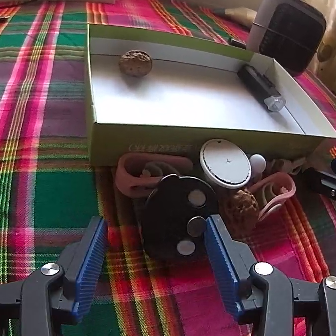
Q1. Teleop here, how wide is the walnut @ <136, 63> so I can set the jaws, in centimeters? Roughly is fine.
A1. roughly 3 centimeters

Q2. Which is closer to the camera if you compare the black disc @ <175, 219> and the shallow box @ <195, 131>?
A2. The black disc is closer.

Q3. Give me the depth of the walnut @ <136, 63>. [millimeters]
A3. 203 millimeters or so.

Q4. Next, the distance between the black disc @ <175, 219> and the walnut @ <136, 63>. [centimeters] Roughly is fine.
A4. About 14 centimeters.

